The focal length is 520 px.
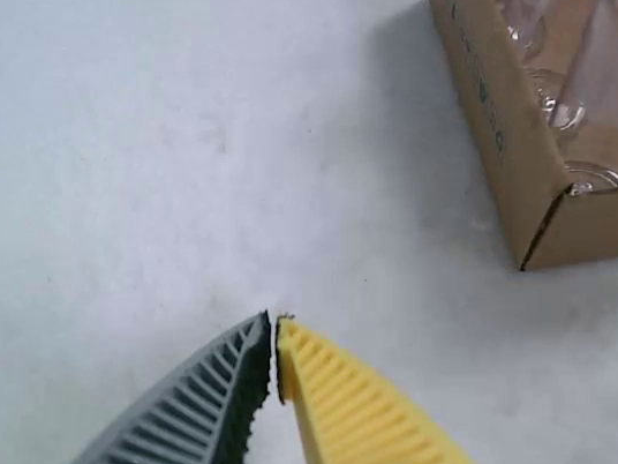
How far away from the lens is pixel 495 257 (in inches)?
7.78

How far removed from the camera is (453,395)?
17.5 cm

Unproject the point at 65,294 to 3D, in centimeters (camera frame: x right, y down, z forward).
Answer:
(-10.5, 2.7, 22.4)

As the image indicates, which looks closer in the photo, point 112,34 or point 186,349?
point 186,349

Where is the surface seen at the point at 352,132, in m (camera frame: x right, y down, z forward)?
(0.020, -0.046, 0.241)

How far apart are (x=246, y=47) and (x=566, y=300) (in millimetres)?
201

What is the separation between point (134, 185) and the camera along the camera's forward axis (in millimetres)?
248

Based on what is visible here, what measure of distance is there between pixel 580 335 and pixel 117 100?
0.243m

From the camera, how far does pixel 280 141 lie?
246 millimetres

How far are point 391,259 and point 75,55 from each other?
0.737ft

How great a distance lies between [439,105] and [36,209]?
0.646 feet

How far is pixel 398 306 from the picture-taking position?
19.4 centimetres

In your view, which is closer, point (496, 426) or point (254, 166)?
point (496, 426)

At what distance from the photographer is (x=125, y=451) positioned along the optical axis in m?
0.087

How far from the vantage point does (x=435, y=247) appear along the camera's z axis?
204mm

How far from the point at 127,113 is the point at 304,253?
0.430ft

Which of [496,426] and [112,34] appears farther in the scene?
[112,34]

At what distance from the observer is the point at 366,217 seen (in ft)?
0.710

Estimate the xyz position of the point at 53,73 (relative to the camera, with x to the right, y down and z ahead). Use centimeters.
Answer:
(-14.6, -9.0, 29.8)

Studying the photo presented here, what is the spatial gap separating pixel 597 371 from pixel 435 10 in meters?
0.190

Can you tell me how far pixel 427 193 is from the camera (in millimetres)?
217
